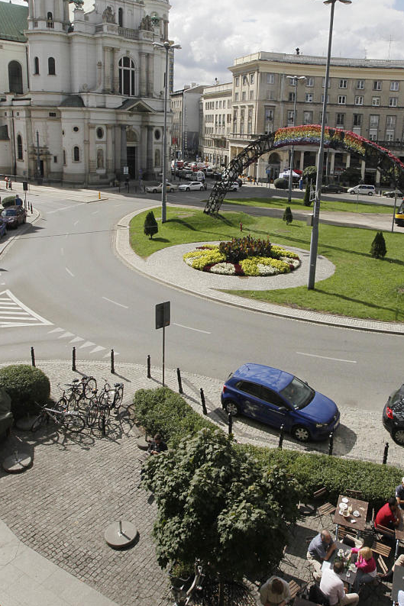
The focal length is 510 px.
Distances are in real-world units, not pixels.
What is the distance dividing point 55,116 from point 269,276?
2066 inches

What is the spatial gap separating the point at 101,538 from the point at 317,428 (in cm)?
578

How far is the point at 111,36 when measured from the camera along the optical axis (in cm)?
6625

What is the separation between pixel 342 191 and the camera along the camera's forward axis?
7270cm

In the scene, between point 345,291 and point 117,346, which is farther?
point 345,291

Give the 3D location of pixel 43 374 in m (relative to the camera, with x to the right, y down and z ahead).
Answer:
(-4.25, 1.85, 14.86)

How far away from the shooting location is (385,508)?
32.6 feet

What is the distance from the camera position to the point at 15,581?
961cm

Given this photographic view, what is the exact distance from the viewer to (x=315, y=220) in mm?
24306

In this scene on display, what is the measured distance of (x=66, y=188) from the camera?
68.1 m

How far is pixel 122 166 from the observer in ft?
235

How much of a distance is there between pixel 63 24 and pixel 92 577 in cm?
7364

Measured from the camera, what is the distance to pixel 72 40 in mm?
67366

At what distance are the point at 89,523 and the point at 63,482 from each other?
1.59 metres

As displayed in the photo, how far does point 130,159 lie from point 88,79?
12.1 m

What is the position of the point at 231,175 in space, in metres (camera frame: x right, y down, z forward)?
(2.55, -11.00, 42.76)

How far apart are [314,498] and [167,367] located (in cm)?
773

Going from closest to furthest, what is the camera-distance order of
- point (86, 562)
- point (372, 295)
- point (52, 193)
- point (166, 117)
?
1. point (86, 562)
2. point (372, 295)
3. point (166, 117)
4. point (52, 193)

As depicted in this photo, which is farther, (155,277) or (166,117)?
(166,117)

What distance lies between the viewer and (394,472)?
1118 cm

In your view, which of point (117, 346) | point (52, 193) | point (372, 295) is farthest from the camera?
point (52, 193)

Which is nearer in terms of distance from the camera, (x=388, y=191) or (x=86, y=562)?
(x=86, y=562)

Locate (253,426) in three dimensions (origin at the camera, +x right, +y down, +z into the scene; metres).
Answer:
(1.47, 3.32, 14.53)
